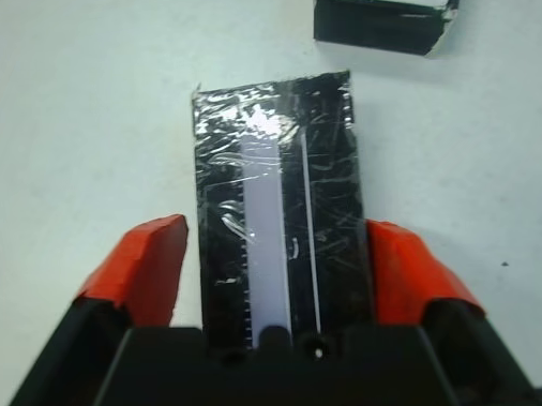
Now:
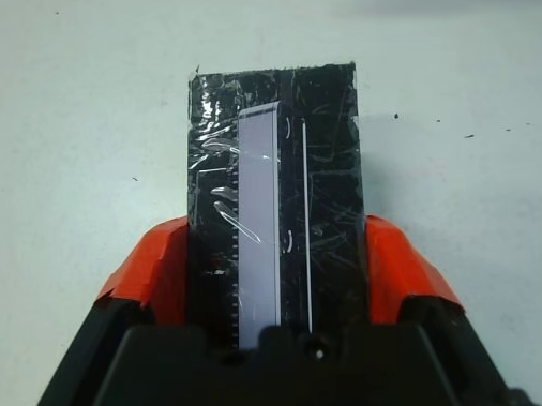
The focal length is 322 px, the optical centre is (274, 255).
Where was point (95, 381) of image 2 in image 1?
on the gripper
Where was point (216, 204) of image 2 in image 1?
moved
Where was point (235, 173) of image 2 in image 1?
moved
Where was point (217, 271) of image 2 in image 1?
moved
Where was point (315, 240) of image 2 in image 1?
moved
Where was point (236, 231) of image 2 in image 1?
moved
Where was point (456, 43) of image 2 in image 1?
out of view
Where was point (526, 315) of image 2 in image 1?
out of view
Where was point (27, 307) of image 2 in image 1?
out of view
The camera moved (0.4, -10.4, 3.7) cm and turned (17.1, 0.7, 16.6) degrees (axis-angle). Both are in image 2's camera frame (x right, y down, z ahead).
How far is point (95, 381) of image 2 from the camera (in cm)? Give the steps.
Same point in image 1: it moves with the camera, so can't triangulate
Depth by eye ≈ 6.5 cm
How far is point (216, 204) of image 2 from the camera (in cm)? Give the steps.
Same point in image 1: it moved, so can't triangulate
Depth by eye ≈ 11.3 cm
